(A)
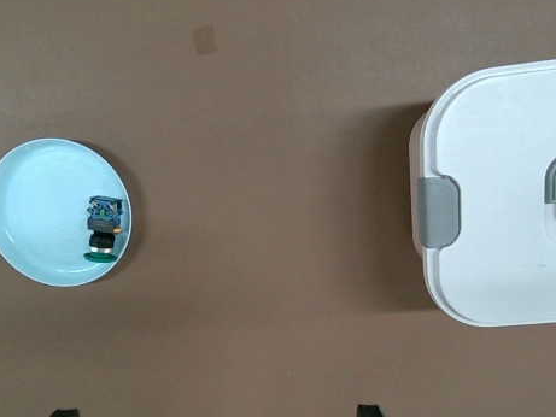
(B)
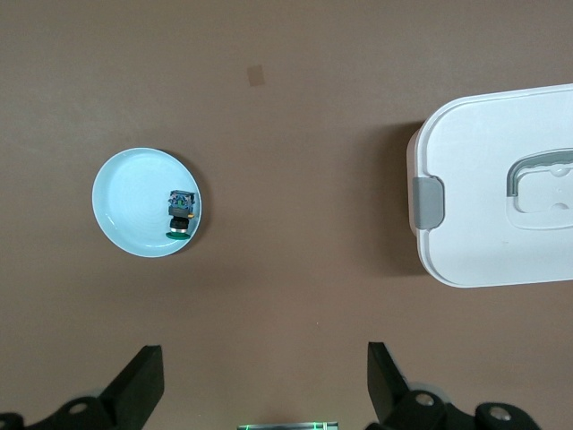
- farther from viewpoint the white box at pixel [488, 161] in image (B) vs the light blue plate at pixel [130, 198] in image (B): light blue plate
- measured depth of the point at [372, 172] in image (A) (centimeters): 58
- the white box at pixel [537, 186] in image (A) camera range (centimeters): 43
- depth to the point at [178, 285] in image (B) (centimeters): 62
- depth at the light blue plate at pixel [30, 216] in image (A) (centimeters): 58
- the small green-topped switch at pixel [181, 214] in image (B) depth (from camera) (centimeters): 56
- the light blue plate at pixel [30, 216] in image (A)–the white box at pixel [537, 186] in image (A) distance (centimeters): 56
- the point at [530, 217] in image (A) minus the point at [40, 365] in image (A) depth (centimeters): -18
